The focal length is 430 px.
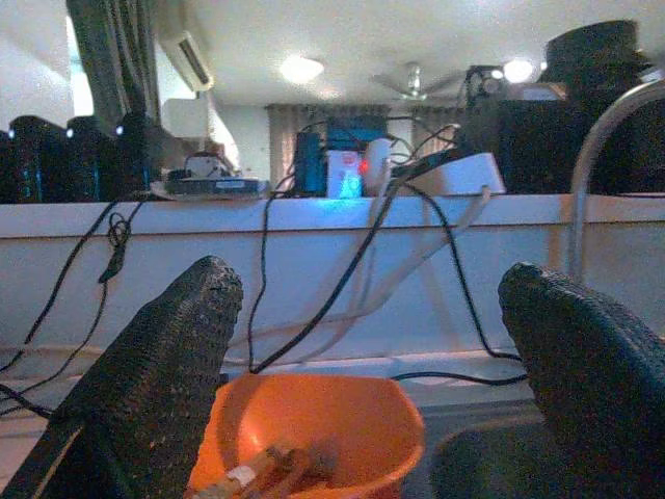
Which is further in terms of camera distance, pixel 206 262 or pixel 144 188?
pixel 144 188

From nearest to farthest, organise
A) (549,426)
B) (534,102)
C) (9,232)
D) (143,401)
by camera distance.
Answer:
(143,401) → (549,426) → (9,232) → (534,102)

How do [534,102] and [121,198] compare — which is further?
[534,102]

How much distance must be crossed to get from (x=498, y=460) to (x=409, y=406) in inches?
6.81

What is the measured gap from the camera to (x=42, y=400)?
46.0cm

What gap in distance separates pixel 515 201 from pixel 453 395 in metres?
0.25

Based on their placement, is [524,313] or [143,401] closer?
[143,401]

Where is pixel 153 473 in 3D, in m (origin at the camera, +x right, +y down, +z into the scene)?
(-0.027, 0.033, 0.062)

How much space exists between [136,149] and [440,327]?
1.427 feet

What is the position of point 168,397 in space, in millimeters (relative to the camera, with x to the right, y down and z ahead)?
(-27, 23, 66)

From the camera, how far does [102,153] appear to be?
1.717 ft

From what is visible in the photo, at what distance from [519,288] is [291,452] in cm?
32.8

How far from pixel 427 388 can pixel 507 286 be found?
17.79 inches

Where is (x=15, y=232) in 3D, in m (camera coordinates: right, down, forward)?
(-0.351, -0.023, 0.456)

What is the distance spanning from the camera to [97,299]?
0.47 metres

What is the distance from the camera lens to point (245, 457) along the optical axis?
356 mm

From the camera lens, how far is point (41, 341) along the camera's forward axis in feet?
1.55

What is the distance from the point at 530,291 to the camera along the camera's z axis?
0.09m

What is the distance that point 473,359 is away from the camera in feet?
1.73

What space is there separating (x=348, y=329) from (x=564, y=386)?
1.467ft

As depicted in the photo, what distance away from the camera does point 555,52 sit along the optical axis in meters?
0.70

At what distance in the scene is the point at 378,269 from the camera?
1.656ft

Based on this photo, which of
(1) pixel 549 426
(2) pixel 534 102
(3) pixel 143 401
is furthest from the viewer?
(2) pixel 534 102
